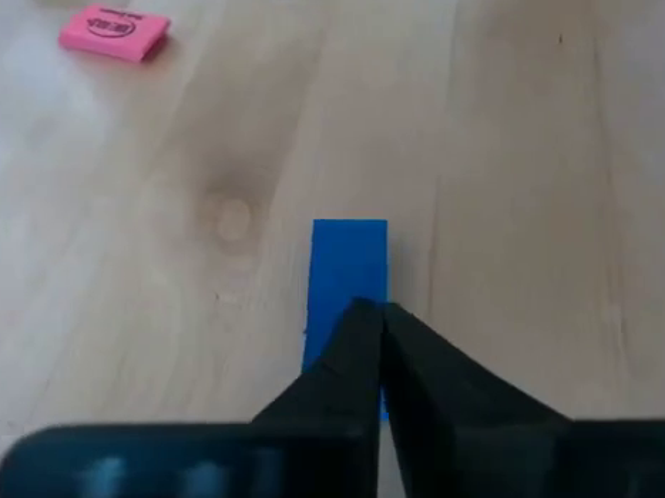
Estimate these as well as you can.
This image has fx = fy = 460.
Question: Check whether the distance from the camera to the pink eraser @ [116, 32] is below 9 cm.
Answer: No.

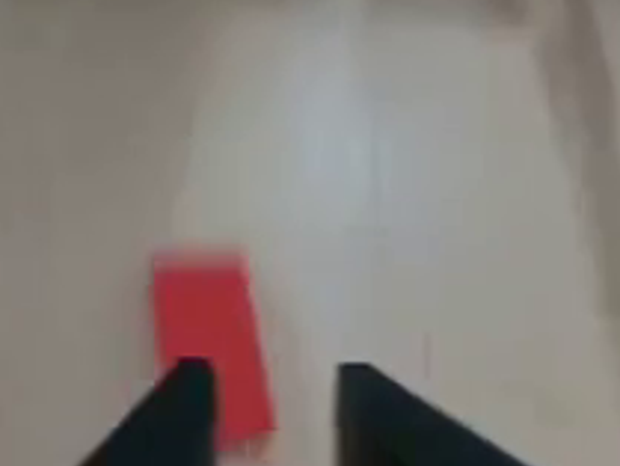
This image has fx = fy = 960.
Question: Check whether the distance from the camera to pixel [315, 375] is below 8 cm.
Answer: No.

